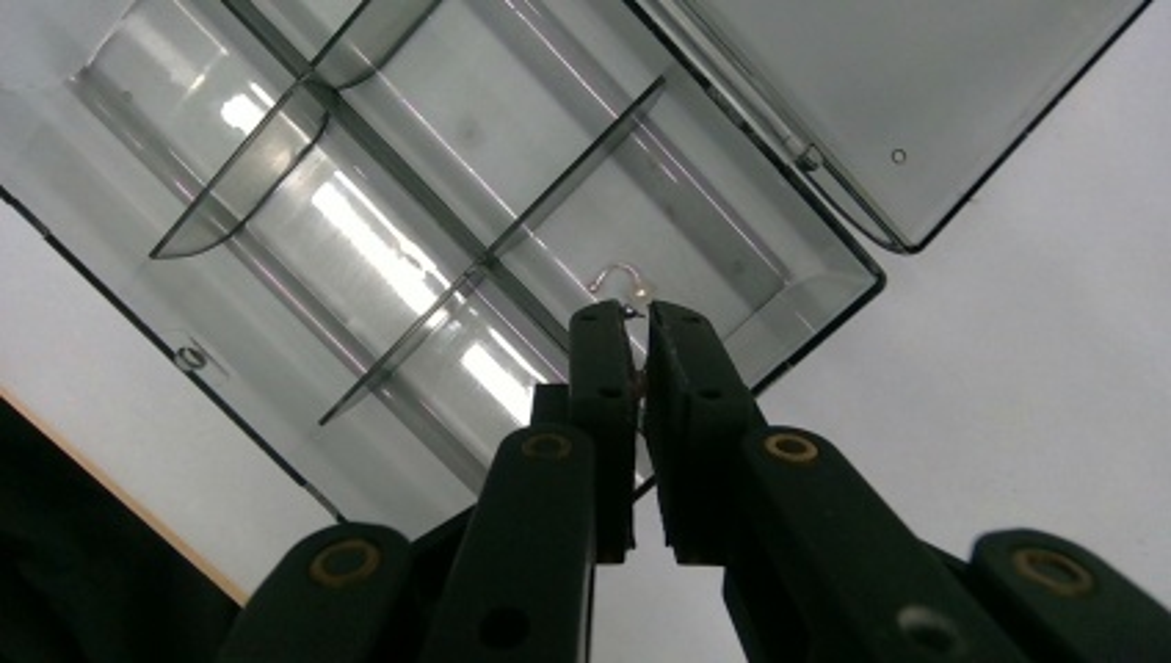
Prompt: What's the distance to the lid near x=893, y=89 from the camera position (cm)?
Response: Approximately 15.0 centimetres

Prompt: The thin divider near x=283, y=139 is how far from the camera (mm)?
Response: Approximately 153 millimetres

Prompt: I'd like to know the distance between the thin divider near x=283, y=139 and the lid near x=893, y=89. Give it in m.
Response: Approximately 0.156 metres

